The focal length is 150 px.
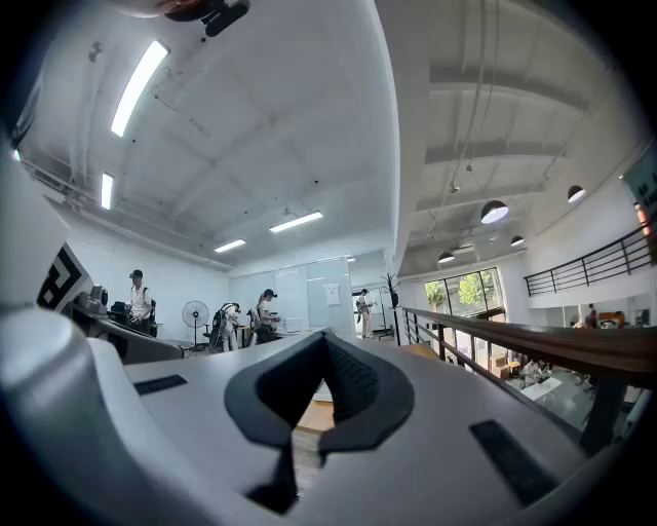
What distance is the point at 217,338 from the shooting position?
9.629 feet

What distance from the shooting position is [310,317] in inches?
147.40

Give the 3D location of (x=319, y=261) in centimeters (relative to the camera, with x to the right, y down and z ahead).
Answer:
(-15.7, 3.6, 406.6)

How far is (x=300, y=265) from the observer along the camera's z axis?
4.255 m

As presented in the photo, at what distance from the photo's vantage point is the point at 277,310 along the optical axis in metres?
4.169

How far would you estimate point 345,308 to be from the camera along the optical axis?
3.510 meters

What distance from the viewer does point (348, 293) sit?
3.570 m

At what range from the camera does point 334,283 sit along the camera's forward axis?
3765 mm

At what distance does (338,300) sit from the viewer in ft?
11.847

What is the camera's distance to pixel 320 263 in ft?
13.271
